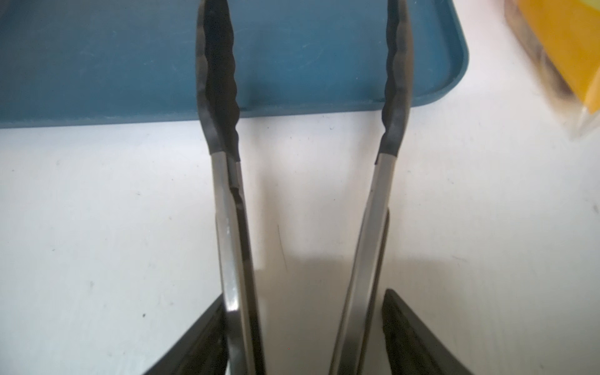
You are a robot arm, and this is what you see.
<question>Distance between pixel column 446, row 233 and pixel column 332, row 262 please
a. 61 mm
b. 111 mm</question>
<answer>a.</answer>
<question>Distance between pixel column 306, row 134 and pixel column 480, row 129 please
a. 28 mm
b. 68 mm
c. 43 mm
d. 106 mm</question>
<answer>d.</answer>
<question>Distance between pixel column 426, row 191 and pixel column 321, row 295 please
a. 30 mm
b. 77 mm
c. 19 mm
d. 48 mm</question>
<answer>b.</answer>
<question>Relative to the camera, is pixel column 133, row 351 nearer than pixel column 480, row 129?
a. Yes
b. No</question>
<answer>a.</answer>
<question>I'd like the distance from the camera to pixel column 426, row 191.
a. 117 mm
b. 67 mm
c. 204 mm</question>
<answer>a.</answer>
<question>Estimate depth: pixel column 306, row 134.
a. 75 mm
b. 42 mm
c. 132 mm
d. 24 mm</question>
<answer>c.</answer>
